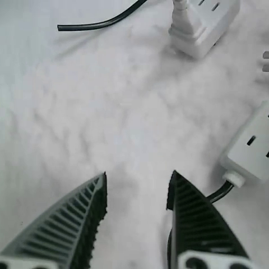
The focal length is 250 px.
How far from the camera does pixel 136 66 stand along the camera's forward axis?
201 mm

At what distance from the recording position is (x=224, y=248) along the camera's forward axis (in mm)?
81

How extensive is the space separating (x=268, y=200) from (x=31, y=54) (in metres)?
0.218

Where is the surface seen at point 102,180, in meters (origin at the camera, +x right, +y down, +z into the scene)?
(-0.015, 0.022, 0.120)

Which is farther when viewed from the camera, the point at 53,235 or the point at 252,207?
the point at 252,207

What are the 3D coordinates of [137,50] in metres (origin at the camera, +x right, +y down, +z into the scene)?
(0.003, -0.068, 0.205)

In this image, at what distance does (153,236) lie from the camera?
0.162 meters

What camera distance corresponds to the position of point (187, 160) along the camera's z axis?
17.2cm

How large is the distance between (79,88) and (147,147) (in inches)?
2.97

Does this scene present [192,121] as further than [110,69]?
No

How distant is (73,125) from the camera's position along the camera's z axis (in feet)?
0.644

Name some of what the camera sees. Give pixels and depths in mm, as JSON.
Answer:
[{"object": "white outlet block", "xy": [264, 139], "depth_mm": 149}]

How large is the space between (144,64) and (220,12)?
0.204 feet

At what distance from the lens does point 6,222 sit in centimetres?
18.2

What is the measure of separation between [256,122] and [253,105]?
0.028 m

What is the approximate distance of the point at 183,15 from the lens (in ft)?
0.531

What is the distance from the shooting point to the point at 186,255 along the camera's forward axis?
0.251 ft

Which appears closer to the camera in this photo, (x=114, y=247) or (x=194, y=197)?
(x=194, y=197)
